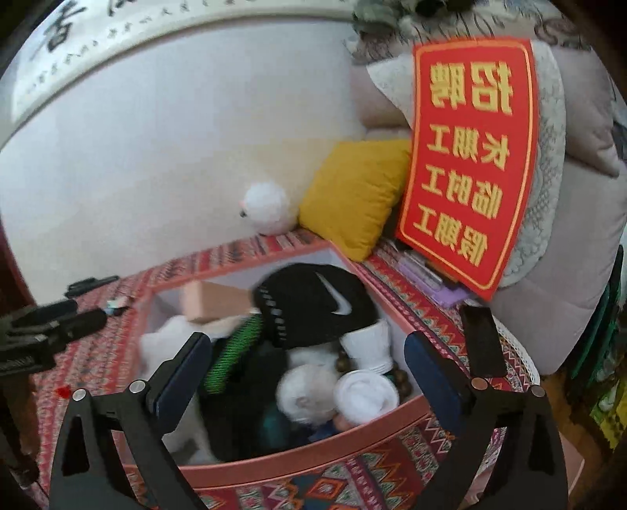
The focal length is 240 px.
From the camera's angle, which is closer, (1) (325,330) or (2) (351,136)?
(1) (325,330)

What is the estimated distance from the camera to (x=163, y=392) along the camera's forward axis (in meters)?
0.062

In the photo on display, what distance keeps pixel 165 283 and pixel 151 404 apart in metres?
0.404

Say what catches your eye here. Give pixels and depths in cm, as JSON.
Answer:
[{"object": "black phone", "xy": [482, 337], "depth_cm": 37.7}, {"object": "small pink carton", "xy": [216, 302], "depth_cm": 34.0}, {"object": "black cap", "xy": [318, 302], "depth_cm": 30.5}, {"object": "pink box", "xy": [314, 459], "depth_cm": 17.2}, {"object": "red sign", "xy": [470, 157], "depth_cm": 38.5}]

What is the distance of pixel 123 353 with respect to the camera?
0.408 metres

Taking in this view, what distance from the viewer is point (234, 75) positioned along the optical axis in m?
0.616

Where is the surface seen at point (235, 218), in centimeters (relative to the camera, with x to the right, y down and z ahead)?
(-27.4, -17.8, 86.0)

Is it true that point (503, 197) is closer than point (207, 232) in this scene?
Yes

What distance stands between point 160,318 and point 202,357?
1.176ft

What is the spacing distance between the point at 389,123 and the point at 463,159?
40.5cm

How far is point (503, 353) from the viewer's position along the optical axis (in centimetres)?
33.9

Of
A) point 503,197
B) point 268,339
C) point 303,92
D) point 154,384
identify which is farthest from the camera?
point 303,92

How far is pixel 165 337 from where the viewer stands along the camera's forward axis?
0.284m

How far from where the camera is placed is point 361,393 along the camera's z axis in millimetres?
220

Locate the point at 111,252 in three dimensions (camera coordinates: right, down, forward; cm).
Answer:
(-78.4, -5.7, 72.5)

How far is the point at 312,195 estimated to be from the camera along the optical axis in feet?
2.714

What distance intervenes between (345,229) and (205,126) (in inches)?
23.28

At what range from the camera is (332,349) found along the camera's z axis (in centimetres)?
30.2
